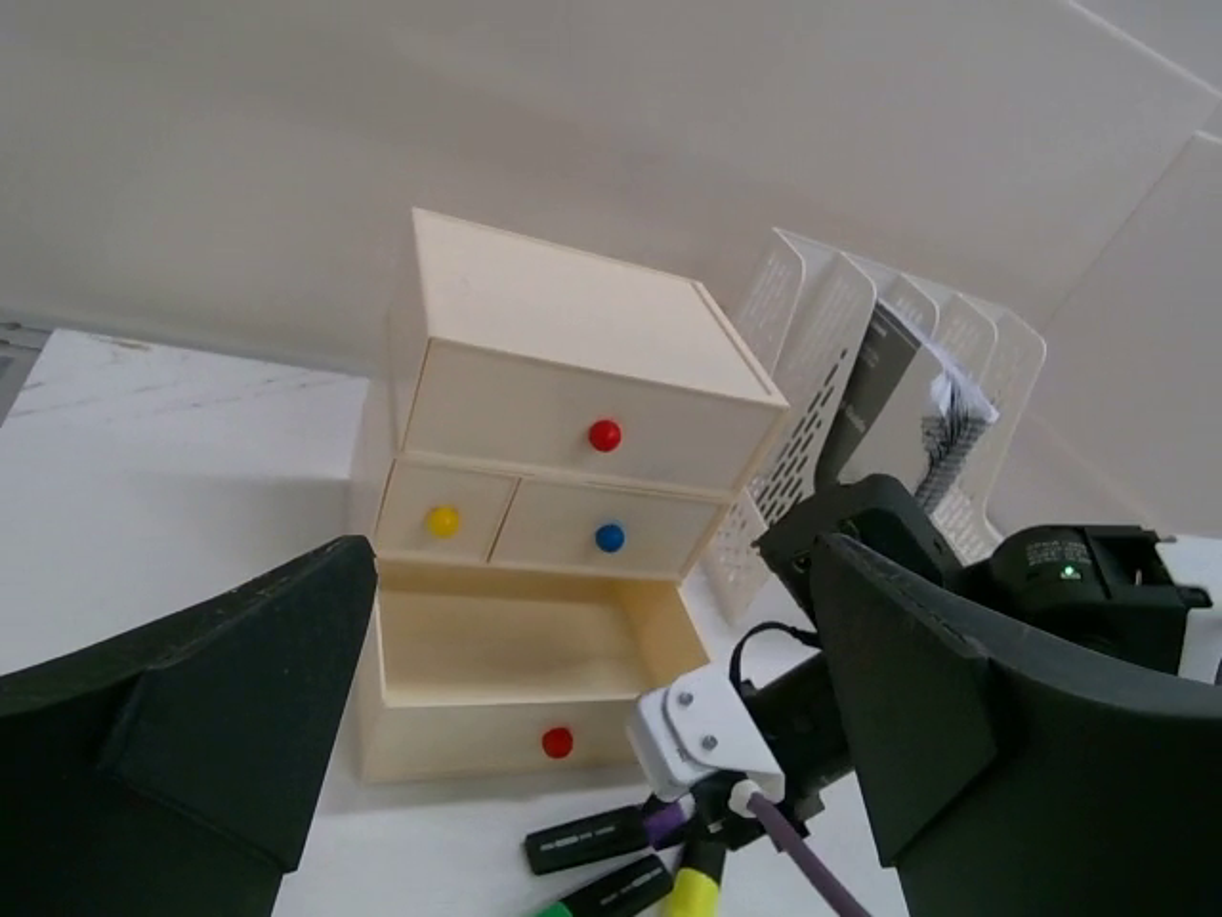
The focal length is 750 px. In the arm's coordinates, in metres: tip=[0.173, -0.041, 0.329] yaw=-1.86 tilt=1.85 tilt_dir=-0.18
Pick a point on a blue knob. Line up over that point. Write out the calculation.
Blue knob: pixel (608, 539)
Where the gripper would land: below the picture
Error right in the picture: about 0.078 m
Error up in the picture: about 0.268 m
Picture right, in the arm's axes = (cos(yaw), sin(yaw)) = (cos(-1.86), sin(-1.86)) = (-0.285, -0.958)
Picture up, in the arm's axes = (-sin(yaw), cos(yaw)) = (0.958, -0.285)
Move = error right * picture right + error up * picture up = 0.078 * (-0.285, -0.958) + 0.268 * (0.958, -0.285) = (0.235, -0.151) m
Goal = tip + move = (0.173, -0.041) + (0.235, -0.151) = (0.408, -0.192) m
Distance to move = sqrt(0.235^2 + (-0.151)^2) = 0.279 m
Lined up before moving (within 0.02 m)? 0.279 >= 0.02, so no
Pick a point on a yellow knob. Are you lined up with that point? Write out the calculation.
Yellow knob: pixel (443, 520)
Where the gripper would land: below the picture
Error right in the picture: about -0.027 m
Error up in the picture: about 0.239 m
Picture right, in the arm's axes = (cos(yaw), sin(yaw)) = (cos(-1.86), sin(-1.86)) = (-0.285, -0.958)
Picture up, in the arm's axes = (-sin(yaw), cos(yaw)) = (0.958, -0.285)
Move = error right * picture right + error up * picture up = -0.027 * (-0.285, -0.958) + 0.239 * (0.958, -0.285) = (0.237, -0.042) m
Goal = tip + move = (0.173, -0.041) + (0.237, -0.042) = (0.410, -0.083) m
Distance to move = sqrt(0.237^2 + (-0.042)^2) = 0.241 m
Lined up (within 0.02 m)? 0.241 >= 0.02, so no
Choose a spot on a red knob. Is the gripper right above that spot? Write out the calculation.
Red knob: pixel (604, 434)
Where the gripper would land: below the picture
Error right in the picture: about 0.045 m
Error up in the picture: about 0.256 m
Picture right, in the arm's axes = (cos(yaw), sin(yaw)) = (cos(-1.86), sin(-1.86)) = (-0.285, -0.958)
Picture up, in the arm's axes = (-sin(yaw), cos(yaw)) = (0.958, -0.285)
Move = error right * picture right + error up * picture up = 0.045 * (-0.285, -0.958) + 0.256 * (0.958, -0.285) = (0.232, -0.116) m
Goal = tip + move = (0.173, -0.041) + (0.232, -0.116) = (0.405, -0.157) m
Distance to move = sqrt(0.232^2 + (-0.116)^2) = 0.259 m
Lined up (within 0.02 m)? 0.259 >= 0.02, so no
